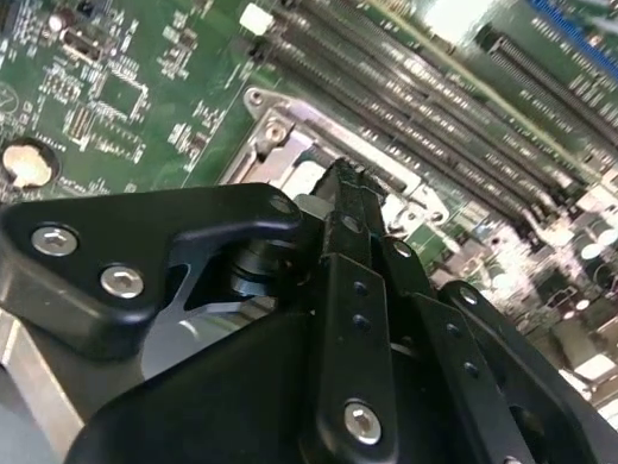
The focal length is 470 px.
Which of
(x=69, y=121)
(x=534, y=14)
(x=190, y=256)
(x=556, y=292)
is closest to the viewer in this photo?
(x=190, y=256)

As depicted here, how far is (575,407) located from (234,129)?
0.150m

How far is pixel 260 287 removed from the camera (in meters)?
0.109

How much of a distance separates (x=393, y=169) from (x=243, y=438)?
0.152 metres

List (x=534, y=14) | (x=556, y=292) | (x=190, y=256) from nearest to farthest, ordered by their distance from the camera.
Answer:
(x=190, y=256)
(x=534, y=14)
(x=556, y=292)

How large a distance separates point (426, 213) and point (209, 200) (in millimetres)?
130

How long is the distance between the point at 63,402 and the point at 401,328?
6.4cm

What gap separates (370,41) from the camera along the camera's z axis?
166 mm

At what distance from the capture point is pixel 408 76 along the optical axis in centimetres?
17.4

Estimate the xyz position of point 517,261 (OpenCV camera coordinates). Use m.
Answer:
(0.099, 0.014, 0.222)

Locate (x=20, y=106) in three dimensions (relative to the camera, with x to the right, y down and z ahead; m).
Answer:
(-0.117, -0.051, 0.189)

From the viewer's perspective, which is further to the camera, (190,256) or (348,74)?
(348,74)

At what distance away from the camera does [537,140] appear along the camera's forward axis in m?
0.187

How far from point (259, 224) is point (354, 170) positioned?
0.207ft

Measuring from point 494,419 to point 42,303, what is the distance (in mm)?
70

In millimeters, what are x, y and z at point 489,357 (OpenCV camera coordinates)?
(40, 28, 104)

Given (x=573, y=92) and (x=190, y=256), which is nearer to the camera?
(x=190, y=256)

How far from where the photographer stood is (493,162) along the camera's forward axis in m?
0.193

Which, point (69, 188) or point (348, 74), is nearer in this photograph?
point (348, 74)

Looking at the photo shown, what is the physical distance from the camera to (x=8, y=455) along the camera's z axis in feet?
0.953

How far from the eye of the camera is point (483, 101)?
17.8cm

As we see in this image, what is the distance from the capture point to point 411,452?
0.070 metres

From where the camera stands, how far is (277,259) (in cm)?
11.0
